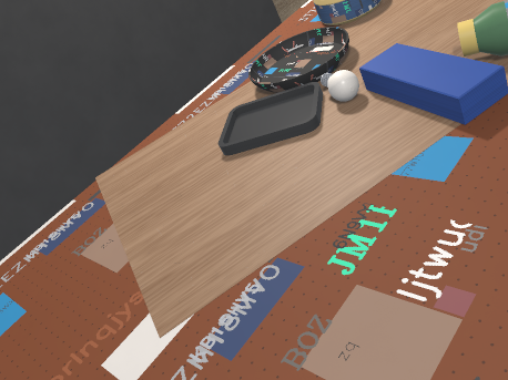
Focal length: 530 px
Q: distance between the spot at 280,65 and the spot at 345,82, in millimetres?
162
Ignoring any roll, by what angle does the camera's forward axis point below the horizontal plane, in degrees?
32
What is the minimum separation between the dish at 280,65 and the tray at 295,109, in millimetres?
5
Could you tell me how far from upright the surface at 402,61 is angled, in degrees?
90
